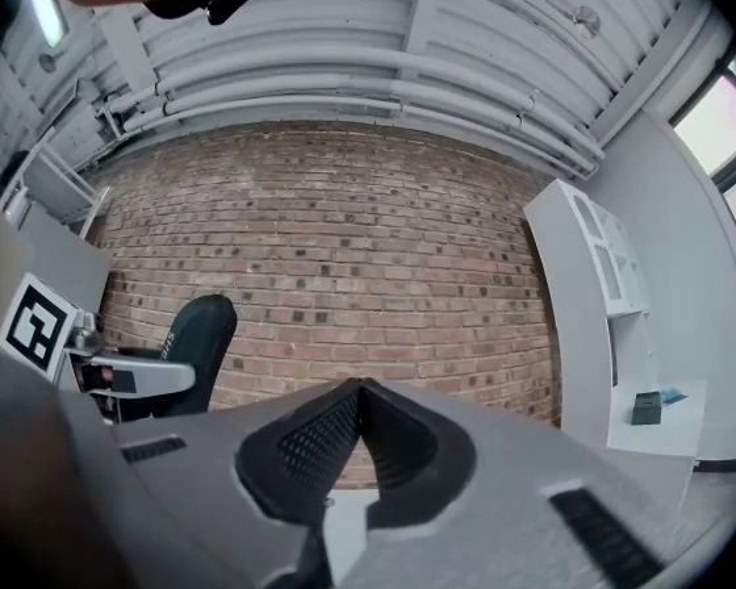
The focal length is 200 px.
(1) please estimate depth for the case at column 191, row 345
(in cm)
Solution: approximately 15.1 centimetres
(2) Give the depth of the spot at column 406, row 226 relative to the camera. (in cm)
Solution: approximately 80.5 centimetres
(3) Estimate the distance between the camera and the spot at column 522, row 149. (in cm)
Solution: approximately 109.8 centimetres
